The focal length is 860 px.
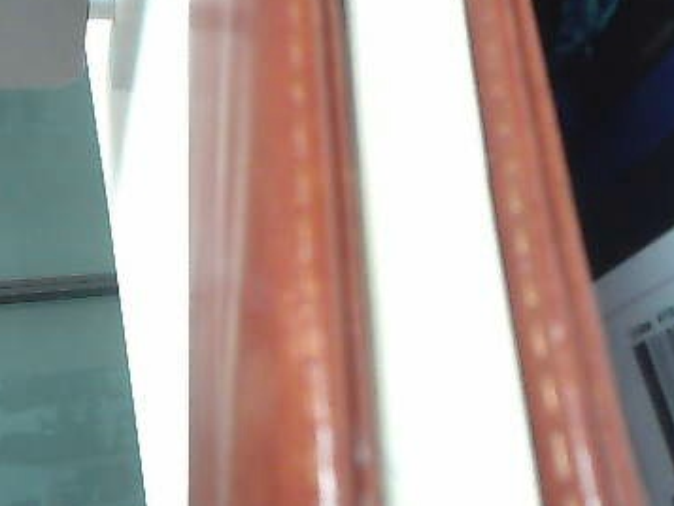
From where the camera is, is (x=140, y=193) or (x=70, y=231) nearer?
(x=140, y=193)

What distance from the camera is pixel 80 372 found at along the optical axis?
2.930 meters

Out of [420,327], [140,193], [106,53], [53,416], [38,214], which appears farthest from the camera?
[38,214]

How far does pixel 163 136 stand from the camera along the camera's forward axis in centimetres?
54.4

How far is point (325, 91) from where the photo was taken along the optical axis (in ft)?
0.272

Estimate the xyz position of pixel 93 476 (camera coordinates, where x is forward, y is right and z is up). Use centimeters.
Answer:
(281.1, -80.3, -73.8)

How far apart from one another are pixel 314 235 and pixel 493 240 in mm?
16

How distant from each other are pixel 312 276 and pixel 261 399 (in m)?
0.012

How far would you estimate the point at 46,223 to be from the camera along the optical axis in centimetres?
310.0

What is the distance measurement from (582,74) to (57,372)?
2.997 metres

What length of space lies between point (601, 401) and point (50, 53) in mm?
732

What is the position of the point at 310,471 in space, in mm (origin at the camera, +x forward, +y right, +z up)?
(68, -2, -17)

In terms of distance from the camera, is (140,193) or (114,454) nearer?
(140,193)

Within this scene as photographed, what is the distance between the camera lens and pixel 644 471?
4.25 inches

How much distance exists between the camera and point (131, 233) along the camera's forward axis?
71.7 cm

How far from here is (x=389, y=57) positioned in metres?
0.084

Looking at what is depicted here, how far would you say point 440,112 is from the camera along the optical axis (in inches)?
3.22

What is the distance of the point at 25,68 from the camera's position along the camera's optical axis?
73.9cm

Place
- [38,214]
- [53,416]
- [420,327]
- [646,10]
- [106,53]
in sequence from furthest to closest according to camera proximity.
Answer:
[38,214], [53,416], [106,53], [646,10], [420,327]

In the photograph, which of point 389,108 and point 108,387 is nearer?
point 389,108

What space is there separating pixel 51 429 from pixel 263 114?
2.969 metres

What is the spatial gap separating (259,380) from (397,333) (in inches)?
0.51

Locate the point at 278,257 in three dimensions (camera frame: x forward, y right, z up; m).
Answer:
(0.077, -0.005, 0.000)
